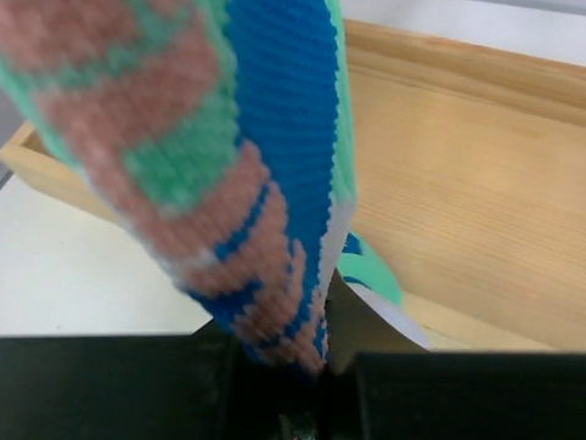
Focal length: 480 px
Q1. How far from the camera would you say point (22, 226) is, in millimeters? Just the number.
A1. 408

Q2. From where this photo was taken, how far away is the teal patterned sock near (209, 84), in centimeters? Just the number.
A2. 5.0

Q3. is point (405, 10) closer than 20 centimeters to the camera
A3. No

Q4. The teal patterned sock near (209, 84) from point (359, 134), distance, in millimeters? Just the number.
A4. 362

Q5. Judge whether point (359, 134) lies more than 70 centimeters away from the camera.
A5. No

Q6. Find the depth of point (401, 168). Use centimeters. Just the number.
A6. 38.0

